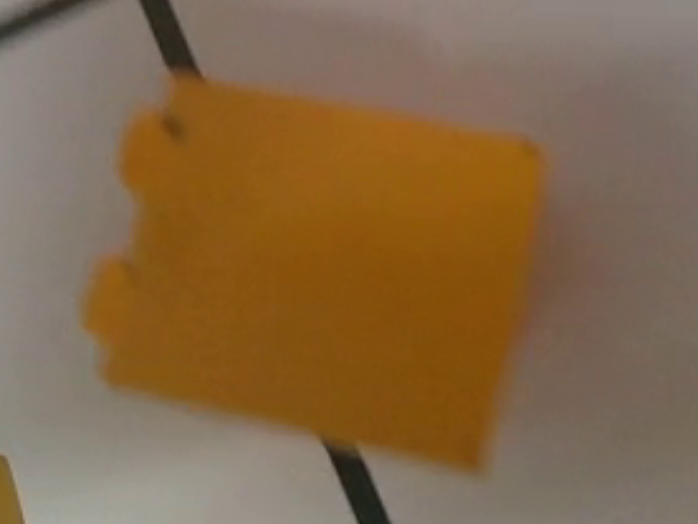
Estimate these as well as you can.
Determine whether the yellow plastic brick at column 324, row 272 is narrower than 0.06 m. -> Yes
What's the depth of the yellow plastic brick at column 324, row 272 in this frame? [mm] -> Approximately 95 mm
